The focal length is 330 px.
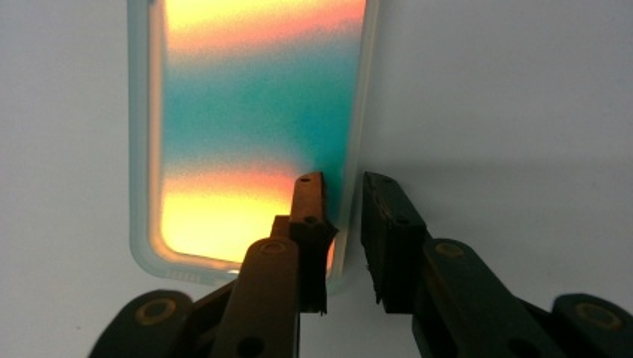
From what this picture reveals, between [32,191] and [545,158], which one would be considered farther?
[32,191]

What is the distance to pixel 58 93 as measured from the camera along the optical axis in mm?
114

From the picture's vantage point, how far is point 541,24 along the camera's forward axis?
92mm

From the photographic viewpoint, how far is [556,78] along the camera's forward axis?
9.4 centimetres

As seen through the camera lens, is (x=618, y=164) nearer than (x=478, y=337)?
No

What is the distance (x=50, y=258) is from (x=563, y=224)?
0.617 ft

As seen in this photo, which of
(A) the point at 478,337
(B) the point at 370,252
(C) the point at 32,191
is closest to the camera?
(A) the point at 478,337

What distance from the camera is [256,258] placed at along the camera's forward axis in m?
0.063

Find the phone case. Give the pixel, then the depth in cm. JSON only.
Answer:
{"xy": [253, 134], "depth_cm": 10.8}

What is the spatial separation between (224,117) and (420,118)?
63mm

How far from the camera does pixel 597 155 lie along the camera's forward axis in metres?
0.097

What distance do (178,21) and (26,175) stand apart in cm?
8.4

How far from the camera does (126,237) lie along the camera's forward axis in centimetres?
12.3

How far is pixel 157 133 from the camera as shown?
112mm

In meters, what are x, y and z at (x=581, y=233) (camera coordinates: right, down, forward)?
(0.085, 0.018, 0.103)

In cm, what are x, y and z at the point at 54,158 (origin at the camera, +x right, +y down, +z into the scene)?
(-9.7, -0.7, 11.9)

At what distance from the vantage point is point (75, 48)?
0.359ft

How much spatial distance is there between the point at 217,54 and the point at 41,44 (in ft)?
0.207
